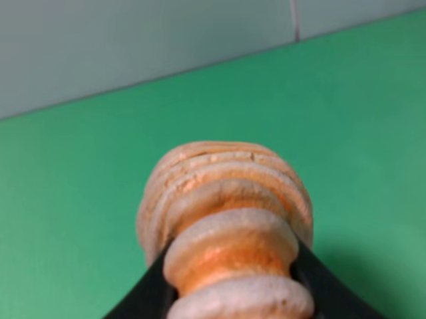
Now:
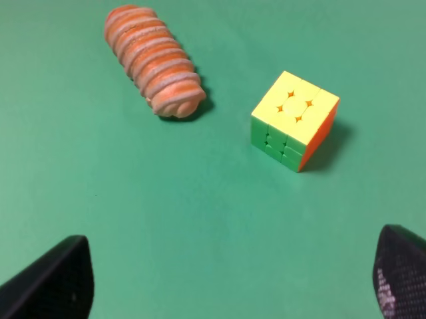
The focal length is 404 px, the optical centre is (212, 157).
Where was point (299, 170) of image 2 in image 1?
out of view
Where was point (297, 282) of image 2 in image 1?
out of view
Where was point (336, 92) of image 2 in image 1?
out of view
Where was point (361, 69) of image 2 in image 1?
out of view
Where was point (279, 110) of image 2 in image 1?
out of view
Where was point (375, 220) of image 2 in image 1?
out of view
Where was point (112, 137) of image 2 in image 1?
out of view
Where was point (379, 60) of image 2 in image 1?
out of view
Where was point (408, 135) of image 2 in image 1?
out of view
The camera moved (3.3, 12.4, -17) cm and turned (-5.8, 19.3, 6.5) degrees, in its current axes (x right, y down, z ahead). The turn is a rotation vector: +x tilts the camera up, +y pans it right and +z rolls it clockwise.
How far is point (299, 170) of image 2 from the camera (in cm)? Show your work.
Same point in image 1: out of view, so can't triangulate
Estimated depth ≈ 34.0 cm
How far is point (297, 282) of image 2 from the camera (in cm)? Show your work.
Same point in image 1: out of view, so can't triangulate
Estimated depth ≈ 29.9 cm
